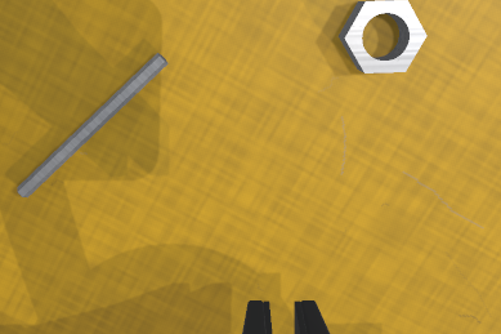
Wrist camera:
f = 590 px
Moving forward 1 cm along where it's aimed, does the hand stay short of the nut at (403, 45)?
Yes
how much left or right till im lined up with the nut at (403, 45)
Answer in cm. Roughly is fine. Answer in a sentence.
For the fingers to line up with the nut at (403, 45), the hand should shift 3 cm right.
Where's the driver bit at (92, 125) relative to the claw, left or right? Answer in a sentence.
The driver bit at (92, 125) is positioned to the gripper's left.
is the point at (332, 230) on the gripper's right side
Yes
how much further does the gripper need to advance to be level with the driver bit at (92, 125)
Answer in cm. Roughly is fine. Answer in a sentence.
The approach-axis offset between the TCP and the driver bit at (92, 125) is 3 cm.
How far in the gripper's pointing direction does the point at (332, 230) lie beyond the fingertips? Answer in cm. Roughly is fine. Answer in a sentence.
The point at (332, 230) lies ahead of the gripper tips, along the gripper axis, by 3 cm.
